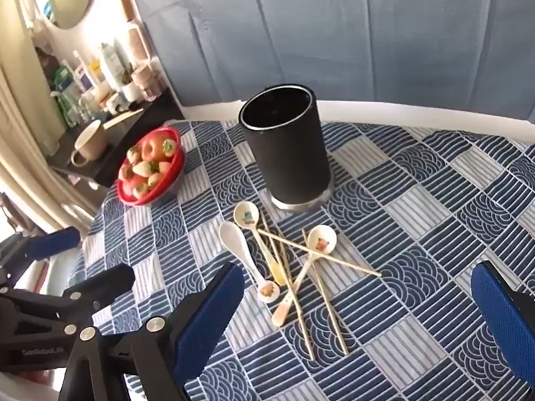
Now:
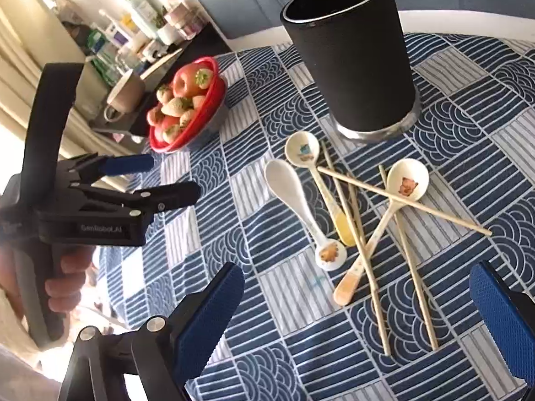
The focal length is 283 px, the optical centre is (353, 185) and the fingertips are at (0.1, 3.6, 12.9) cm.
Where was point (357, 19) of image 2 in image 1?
[292, 129]
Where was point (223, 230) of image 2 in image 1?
[183, 274]
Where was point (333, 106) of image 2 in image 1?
[270, 184]
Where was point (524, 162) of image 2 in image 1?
[409, 225]
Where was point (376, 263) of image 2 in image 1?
[300, 297]
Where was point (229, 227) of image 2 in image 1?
[189, 271]
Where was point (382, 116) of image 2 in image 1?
[305, 193]
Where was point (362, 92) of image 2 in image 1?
[291, 177]
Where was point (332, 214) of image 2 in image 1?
[269, 263]
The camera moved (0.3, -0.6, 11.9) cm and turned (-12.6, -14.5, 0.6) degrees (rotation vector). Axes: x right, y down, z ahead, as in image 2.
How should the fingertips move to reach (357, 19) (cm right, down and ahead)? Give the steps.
Match in image 1: (292, 129)
Lens distortion: too large to triangulate
Depth ≈ 19.4 cm
Right of the camera ≈ 0.3 cm
Down from the camera ≈ -13.0 cm
From the fingertips = (right, down, depth) - fingertips = (0.3, -13.0, 19.4) - (0.1, 3.6, 12.9) = (0.2, -16.6, 6.5) cm
Between the fingers? no
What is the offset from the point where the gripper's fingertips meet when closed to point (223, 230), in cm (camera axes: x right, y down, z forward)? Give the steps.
Match in image 1: (183, 274)
Lens distortion: too large to triangulate
Depth ≈ 32.8 cm
Right of the camera ≈ -16.5 cm
Down from the camera ≈ 5.7 cm
From the fingertips = (right, down, depth) - fingertips = (-16.5, 5.7, 32.8) - (0.1, 3.6, 12.9) = (-16.6, 2.1, 19.9) cm
Between the fingers? no
